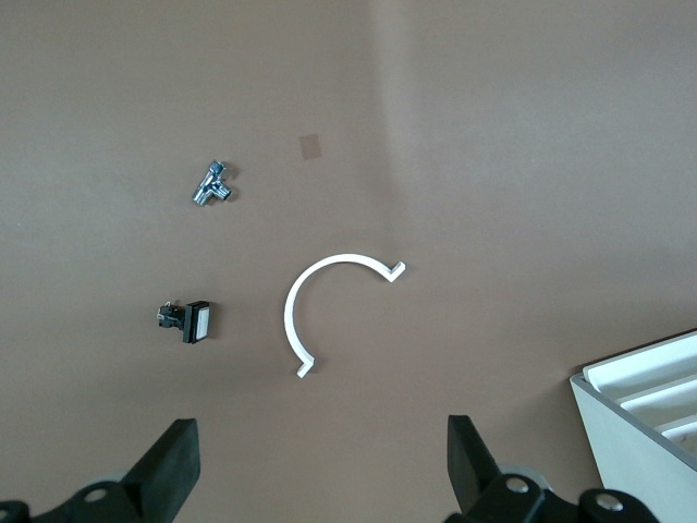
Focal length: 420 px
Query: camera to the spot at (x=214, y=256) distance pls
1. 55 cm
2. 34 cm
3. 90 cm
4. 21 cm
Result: 1. 55 cm
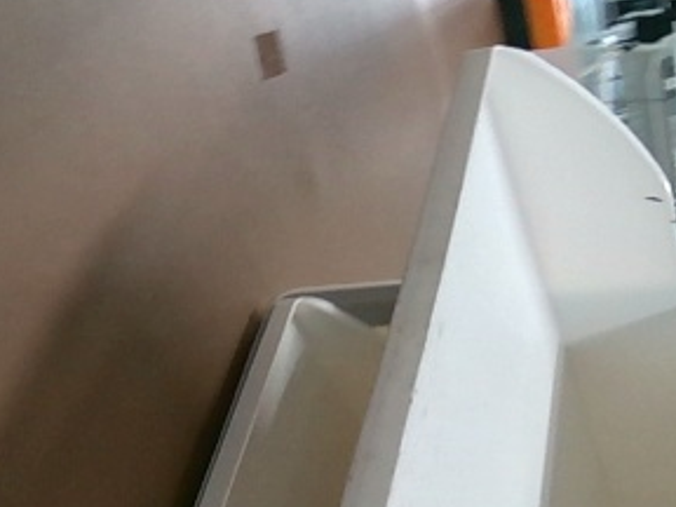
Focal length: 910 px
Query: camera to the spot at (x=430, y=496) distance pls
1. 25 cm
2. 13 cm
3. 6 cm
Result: 1. 25 cm
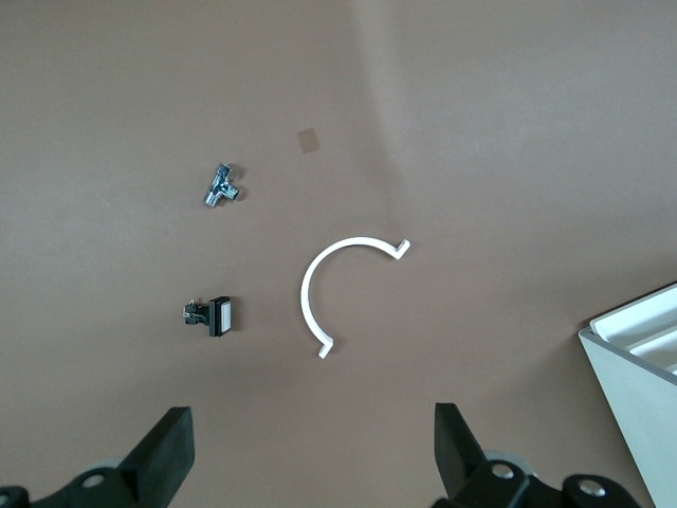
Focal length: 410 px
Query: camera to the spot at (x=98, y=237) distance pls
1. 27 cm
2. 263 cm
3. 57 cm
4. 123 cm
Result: 3. 57 cm
